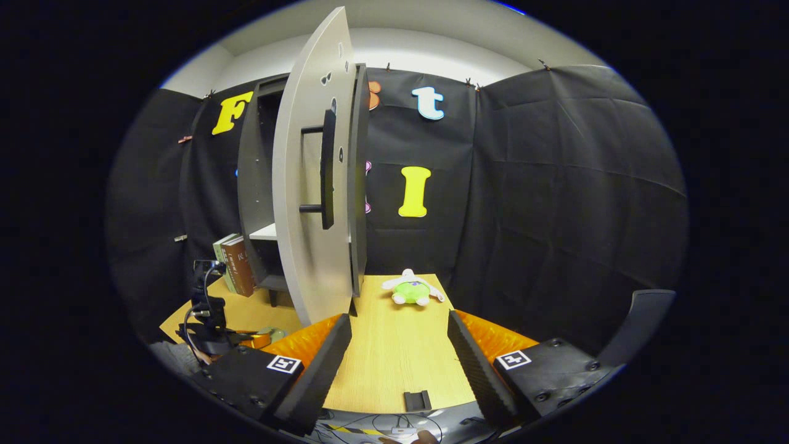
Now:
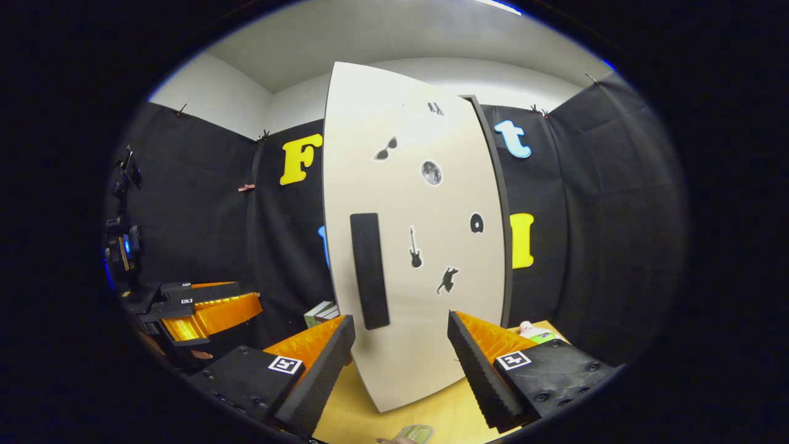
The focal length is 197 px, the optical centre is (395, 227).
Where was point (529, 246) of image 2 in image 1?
[423, 198]
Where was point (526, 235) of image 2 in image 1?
[421, 187]
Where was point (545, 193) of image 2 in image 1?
[450, 154]
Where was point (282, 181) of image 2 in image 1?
[214, 131]
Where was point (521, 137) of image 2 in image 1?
[438, 102]
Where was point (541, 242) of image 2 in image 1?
[437, 196]
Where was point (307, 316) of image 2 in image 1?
[215, 245]
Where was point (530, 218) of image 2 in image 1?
[427, 172]
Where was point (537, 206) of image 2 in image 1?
[438, 163]
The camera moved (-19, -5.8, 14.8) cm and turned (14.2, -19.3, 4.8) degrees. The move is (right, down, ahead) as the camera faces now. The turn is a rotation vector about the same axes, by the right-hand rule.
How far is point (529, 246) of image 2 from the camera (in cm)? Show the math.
Match in image 1: (423, 198)
Lens distortion: too large to triangulate
Estimated depth ≈ 83.0 cm
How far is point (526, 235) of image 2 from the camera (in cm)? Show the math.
Match in image 1: (421, 187)
Lens distortion: too large to triangulate
Estimated depth ≈ 83.4 cm
